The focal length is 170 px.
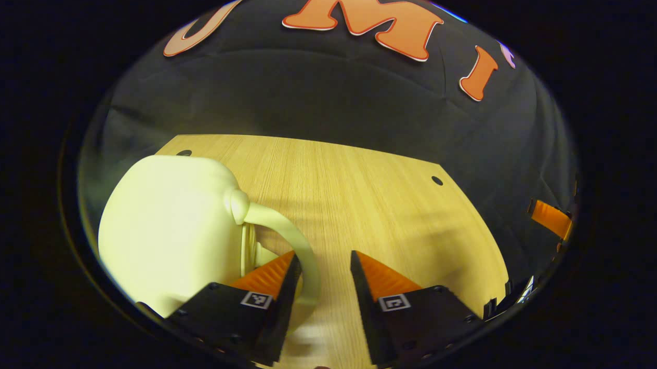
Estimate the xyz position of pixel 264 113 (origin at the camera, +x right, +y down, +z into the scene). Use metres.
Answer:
(-0.178, -0.225, 0.403)

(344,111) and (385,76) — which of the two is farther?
(344,111)

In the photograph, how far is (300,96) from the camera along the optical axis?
37.4 cm

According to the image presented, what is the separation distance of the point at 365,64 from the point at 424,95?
0.534 feet

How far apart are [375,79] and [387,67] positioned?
0.163 feet

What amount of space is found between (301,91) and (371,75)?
184 mm

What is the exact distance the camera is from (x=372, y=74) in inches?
11.58

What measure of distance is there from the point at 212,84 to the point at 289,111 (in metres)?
0.255

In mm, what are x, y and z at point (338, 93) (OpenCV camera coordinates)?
(25, -259, 357)

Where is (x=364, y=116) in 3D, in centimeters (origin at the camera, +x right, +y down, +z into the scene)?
(9.3, -20.3, 39.7)

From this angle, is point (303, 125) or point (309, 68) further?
point (303, 125)

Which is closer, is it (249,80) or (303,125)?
(249,80)

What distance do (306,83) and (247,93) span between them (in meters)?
0.160

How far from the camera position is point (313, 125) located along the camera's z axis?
444 mm

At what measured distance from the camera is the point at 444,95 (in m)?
0.269

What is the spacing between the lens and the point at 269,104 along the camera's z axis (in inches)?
15.02

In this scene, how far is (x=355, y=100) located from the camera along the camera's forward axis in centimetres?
36.5

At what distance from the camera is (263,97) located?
1.191ft

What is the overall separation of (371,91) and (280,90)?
23.1 cm

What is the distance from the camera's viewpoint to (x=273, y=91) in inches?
13.96

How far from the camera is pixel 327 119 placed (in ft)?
1.396
